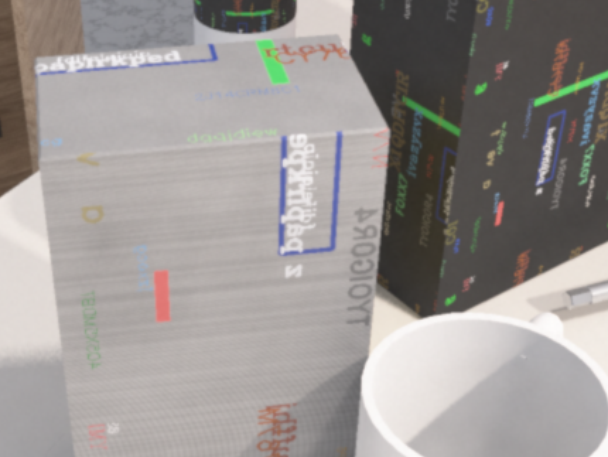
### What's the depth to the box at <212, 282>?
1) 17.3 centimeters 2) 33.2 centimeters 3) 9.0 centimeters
2) 33.2 centimeters

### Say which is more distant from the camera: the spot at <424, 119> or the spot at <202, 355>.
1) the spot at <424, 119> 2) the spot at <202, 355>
1) the spot at <424, 119>

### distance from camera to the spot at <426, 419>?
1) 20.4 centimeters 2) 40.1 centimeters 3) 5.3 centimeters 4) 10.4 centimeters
2) 40.1 centimeters

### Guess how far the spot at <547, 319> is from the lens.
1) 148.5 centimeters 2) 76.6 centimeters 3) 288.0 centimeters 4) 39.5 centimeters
4) 39.5 centimeters

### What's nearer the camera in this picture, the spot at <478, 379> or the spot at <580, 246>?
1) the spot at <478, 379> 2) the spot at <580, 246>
1) the spot at <478, 379>

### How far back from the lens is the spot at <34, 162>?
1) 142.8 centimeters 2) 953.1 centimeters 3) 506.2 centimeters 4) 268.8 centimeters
1) 142.8 centimeters

